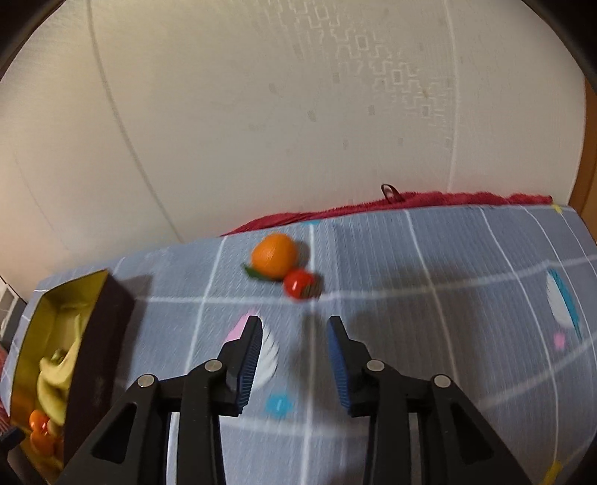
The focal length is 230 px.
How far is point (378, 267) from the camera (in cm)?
19.7
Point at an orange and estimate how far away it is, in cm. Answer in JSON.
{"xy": [274, 256], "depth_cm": 19.1}
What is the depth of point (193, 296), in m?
0.222
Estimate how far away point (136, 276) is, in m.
0.267
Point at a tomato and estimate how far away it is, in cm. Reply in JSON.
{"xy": [299, 283], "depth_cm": 18.0}
